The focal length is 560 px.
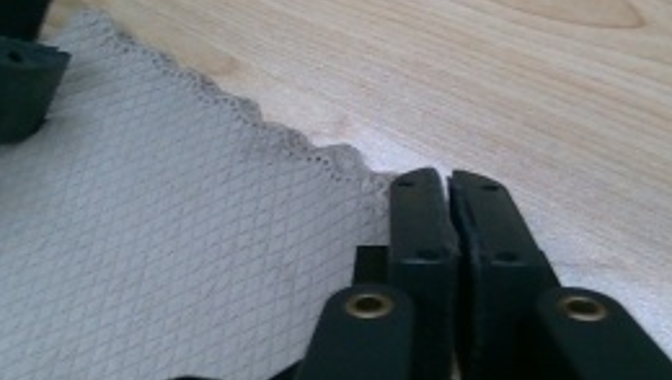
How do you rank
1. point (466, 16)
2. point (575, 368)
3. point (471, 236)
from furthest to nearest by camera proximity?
point (466, 16) → point (471, 236) → point (575, 368)

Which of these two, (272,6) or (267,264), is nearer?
(267,264)

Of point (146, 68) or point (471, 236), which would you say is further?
point (146, 68)

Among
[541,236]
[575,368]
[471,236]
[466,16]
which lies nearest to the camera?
[575,368]

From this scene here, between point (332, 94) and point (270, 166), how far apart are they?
2.4 cm

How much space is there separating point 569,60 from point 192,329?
0.102 meters

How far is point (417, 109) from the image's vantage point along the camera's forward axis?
0.422ft

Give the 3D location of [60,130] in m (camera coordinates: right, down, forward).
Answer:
(-0.064, -0.014, 0.139)

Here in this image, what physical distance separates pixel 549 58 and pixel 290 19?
66mm

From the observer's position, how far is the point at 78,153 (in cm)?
13.5

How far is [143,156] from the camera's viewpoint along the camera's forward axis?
13.2 centimetres

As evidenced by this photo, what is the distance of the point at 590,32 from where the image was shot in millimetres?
132

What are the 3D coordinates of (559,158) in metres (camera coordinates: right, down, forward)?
(0.049, -0.007, 0.117)

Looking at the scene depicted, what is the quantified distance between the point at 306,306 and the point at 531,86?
0.073 meters

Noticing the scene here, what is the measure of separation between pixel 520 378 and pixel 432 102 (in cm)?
7.3

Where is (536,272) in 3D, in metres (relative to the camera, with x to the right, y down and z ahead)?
(0.026, 0.011, 0.069)

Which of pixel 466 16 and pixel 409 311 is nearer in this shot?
pixel 409 311

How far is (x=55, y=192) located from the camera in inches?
5.16

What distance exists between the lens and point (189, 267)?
0.118 m

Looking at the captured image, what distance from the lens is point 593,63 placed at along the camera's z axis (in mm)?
128

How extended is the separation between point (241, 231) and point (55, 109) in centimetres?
5.9

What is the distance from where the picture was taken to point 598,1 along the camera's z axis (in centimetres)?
13.6

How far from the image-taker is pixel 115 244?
0.123 m
